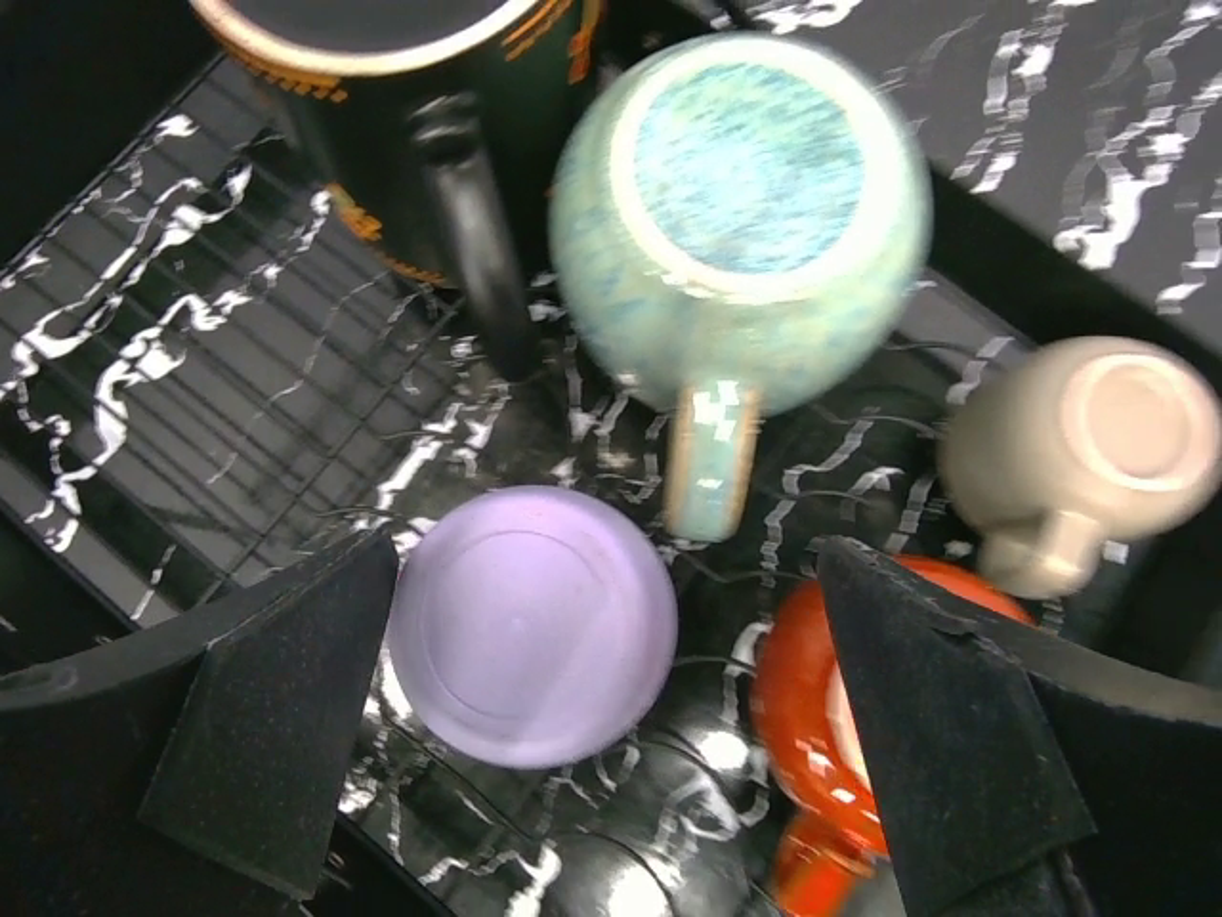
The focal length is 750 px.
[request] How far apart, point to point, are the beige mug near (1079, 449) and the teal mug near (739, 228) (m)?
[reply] About 0.115 m.
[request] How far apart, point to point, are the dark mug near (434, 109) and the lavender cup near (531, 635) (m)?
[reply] About 0.122 m.
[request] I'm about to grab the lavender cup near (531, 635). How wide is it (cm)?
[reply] I'd put it at 5.7 cm.
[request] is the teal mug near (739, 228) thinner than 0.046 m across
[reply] Nope.
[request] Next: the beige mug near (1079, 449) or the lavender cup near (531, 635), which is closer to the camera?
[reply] The lavender cup is nearer.
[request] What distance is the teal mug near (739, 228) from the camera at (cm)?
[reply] 18.2 cm, roughly.
